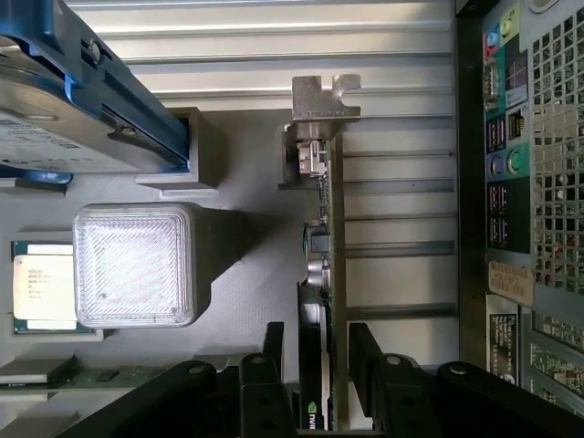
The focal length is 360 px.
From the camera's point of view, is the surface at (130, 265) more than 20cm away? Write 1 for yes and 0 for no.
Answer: 0
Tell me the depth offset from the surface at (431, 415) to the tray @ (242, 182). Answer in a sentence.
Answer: It's 13.8cm deeper.
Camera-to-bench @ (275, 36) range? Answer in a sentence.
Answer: It's about 22.3cm away.
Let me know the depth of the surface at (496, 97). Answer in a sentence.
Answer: The depth is 18.8cm.
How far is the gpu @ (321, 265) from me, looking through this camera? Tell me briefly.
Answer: Depth: 15.1cm.
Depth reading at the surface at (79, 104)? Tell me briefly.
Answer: 9.3cm.
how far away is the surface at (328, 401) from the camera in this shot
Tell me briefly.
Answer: Somewhere near 14.7cm.
